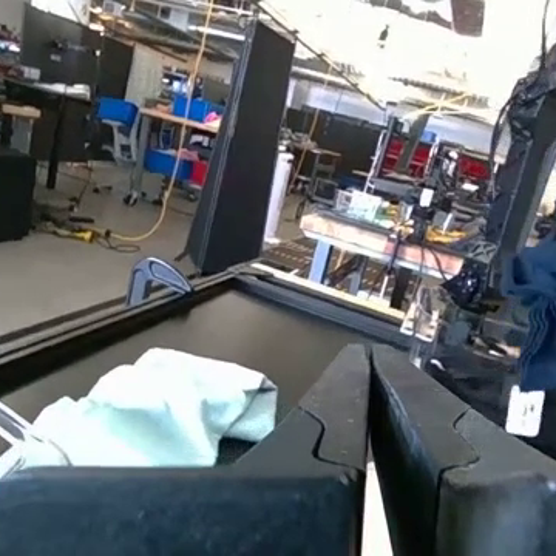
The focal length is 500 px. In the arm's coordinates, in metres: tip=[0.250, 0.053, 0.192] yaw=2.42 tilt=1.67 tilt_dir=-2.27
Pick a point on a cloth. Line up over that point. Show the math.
Cloth: at (173, 402)
Going straight down, the gripper lands: below the image
Error right in the image ≈ -0.099 m
Error up in the image ≈ 0.277 m
Image right, in the arm's axes = (cos(yaw), sin(yaw)) = (cos(2.42), sin(2.42)) = (-0.751, 0.661)
Image up, in the arm's axes = (-sin(yaw), cos(yaw)) = (-0.661, -0.751)
Move = error right × image right + error up × image up = -0.099 × (-0.751, 0.661) + 0.277 × (-0.661, -0.751) = (-0.109, -0.273) m
Target = tip + move = (0.250, 0.053) + (-0.109, -0.273) = (0.141, -0.220) m
Distance to move = √((-0.109)² + (-0.273)²) = 0.294 m
Lined up to begin with (within 0.02 m)? 0.294 ≥ 0.02, so no
